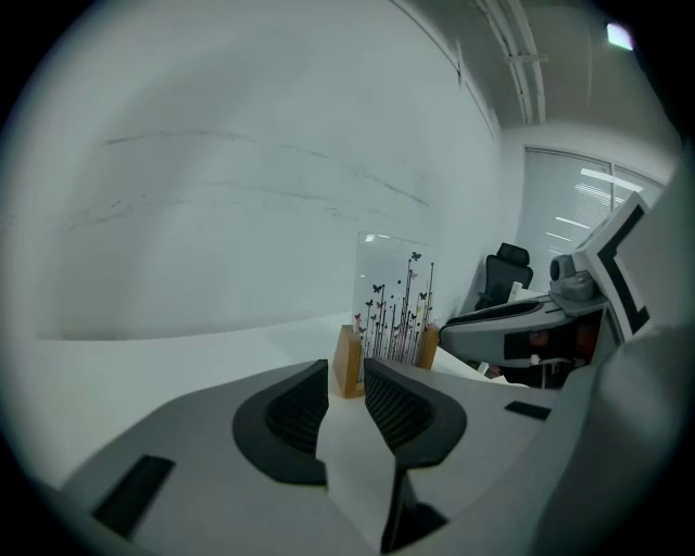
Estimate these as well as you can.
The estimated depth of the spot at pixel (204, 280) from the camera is 28.3 centimetres.
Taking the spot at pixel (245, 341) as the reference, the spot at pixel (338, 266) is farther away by 27.8 centimetres.
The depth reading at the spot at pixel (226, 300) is 32.2 centimetres.
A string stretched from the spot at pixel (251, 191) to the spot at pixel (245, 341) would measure 28.8 centimetres.
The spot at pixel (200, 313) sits 29.1 centimetres from the camera.
